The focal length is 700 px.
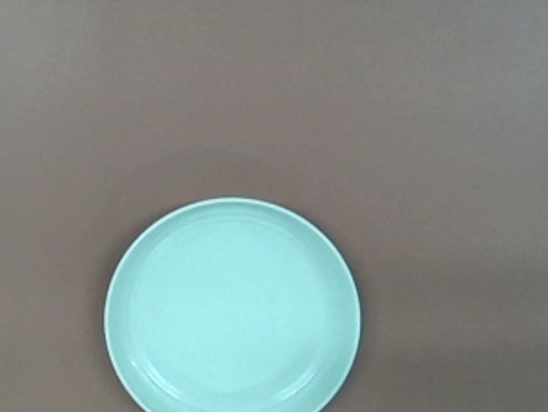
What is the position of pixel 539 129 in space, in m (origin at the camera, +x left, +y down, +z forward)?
(-0.202, -0.058, 0.564)

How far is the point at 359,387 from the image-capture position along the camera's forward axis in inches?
22.82

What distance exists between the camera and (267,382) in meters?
0.57

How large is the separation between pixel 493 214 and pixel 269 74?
208 millimetres

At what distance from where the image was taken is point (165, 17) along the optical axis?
52.6 cm

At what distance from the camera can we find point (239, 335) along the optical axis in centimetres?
56.2

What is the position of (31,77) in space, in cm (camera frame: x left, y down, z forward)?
(18.9, -10.0, 52.3)

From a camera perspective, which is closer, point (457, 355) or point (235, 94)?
point (235, 94)

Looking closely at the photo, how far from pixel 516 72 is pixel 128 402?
0.40 m

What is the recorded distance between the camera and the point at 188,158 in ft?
1.78

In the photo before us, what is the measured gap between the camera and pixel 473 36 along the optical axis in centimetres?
55.0

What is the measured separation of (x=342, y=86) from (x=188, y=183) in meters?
0.14

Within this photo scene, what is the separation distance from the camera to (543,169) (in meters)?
0.57

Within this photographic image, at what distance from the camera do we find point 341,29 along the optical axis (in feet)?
1.77

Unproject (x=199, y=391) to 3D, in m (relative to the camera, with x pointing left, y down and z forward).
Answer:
(0.062, 0.153, 0.565)

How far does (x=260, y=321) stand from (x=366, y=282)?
9.0 cm

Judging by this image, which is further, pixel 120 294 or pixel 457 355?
pixel 457 355

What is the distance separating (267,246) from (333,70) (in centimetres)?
14.4

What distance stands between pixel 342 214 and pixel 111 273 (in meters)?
0.19

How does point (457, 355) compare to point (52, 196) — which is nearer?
point (52, 196)

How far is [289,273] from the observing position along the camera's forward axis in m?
0.56
